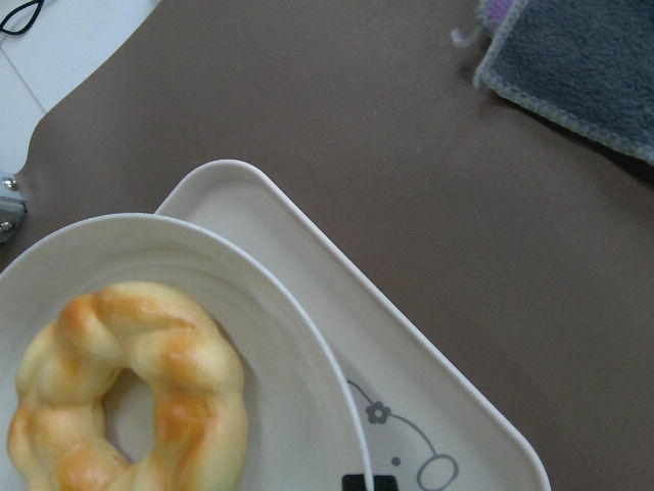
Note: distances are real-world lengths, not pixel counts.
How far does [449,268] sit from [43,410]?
0.579 ft

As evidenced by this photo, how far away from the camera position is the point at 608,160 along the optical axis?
0.190 meters

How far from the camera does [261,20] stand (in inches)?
9.88

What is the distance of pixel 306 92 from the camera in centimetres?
23.8

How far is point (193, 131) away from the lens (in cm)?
25.8

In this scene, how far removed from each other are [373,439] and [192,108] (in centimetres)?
19.3

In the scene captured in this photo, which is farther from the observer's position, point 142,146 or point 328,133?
point 142,146

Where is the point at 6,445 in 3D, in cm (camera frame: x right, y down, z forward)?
(-13.3, 8.3, 19.4)

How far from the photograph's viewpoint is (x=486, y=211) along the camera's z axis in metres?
0.203

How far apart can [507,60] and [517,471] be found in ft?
0.546

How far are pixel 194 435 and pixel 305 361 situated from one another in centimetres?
5.0

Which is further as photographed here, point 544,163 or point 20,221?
point 20,221

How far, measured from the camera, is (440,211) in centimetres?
21.0

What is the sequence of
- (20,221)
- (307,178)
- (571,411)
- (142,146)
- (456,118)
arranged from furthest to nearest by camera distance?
(20,221) → (142,146) → (307,178) → (456,118) → (571,411)

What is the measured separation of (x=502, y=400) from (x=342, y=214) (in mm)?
106

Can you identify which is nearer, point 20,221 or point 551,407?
point 551,407

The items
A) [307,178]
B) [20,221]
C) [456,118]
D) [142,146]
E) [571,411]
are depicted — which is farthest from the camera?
[20,221]

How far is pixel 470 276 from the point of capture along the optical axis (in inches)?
7.98

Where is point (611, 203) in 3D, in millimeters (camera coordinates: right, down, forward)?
(113, -16, 188)

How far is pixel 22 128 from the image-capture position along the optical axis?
17.79 inches

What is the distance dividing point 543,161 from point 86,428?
221mm

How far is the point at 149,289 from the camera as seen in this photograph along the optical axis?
7.48 inches

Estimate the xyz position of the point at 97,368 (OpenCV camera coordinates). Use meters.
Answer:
(-0.096, 0.052, 0.196)
